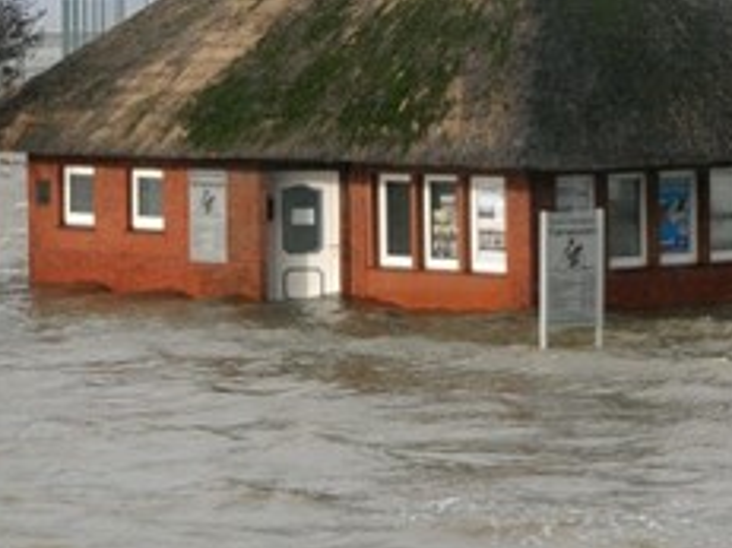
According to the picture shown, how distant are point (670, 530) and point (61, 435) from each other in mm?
8215

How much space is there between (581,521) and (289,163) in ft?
47.4

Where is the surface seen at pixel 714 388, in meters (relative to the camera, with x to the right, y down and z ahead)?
(3.87, 1.27, 30.95)

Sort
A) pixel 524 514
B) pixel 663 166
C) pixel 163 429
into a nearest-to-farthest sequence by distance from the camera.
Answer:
pixel 524 514 → pixel 163 429 → pixel 663 166

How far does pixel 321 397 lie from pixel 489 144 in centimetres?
558

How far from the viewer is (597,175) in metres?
35.7

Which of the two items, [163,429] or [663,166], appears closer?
[163,429]

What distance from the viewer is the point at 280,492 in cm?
2523

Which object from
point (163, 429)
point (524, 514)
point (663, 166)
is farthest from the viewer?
point (663, 166)

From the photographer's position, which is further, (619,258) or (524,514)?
(619,258)

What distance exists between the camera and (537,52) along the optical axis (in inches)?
1438

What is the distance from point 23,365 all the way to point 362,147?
534 centimetres

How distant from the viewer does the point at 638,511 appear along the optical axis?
23.8m

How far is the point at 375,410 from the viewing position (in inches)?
1179

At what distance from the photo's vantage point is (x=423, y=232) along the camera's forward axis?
36644mm

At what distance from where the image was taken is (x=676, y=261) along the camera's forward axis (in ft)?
121

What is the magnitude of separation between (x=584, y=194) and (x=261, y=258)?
4.82m

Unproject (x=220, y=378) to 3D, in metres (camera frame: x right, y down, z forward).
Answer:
(-1.68, 1.20, 32.52)

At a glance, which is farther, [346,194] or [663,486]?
[346,194]

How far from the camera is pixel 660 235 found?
36656 mm

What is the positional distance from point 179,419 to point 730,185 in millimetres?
10548

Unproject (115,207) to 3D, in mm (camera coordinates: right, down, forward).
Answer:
(-3529, -945, 39875)

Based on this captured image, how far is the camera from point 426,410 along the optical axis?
97.8 feet
